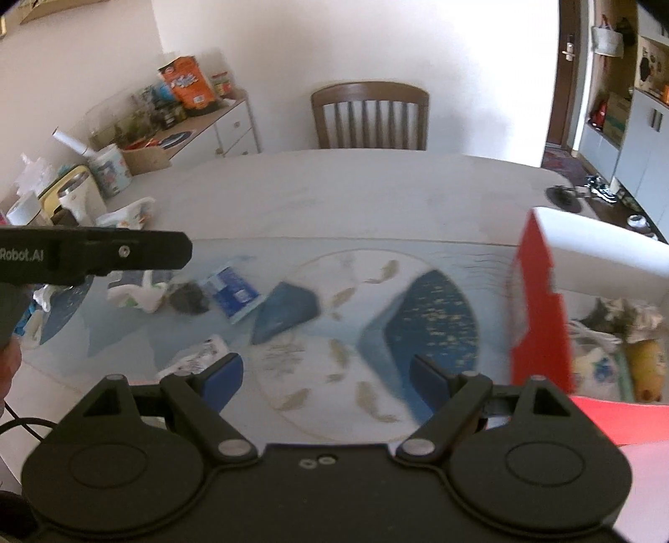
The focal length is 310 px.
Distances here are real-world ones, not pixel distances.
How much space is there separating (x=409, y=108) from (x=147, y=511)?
1275 millimetres

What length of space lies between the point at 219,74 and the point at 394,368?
49.26 inches

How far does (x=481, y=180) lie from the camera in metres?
0.501

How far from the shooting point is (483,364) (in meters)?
0.278

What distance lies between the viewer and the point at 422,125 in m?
1.029

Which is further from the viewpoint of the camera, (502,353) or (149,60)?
(149,60)

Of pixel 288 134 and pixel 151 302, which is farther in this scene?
pixel 288 134

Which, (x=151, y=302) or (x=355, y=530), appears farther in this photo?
(x=151, y=302)

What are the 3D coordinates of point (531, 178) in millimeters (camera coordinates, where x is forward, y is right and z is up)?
(497, 405, 213)

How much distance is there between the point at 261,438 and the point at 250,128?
1268mm

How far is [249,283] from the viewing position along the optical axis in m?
0.391

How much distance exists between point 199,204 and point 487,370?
0.547 meters

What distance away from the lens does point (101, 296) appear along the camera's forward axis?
414 mm

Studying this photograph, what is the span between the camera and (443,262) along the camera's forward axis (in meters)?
0.377

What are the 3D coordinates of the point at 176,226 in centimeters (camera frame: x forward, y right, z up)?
(51.1, -27.4, 10.9)

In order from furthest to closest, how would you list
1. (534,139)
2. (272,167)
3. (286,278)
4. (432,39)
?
(534,139) > (432,39) > (272,167) > (286,278)

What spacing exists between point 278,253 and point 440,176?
1.068 ft

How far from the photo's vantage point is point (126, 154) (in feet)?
2.277

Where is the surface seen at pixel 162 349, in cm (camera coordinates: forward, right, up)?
(33.3, -19.9, -7.7)

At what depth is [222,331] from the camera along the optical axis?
0.344m

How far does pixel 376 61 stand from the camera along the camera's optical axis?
944mm

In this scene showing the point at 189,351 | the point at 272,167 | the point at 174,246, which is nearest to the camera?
the point at 174,246

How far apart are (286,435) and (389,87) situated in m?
1.152
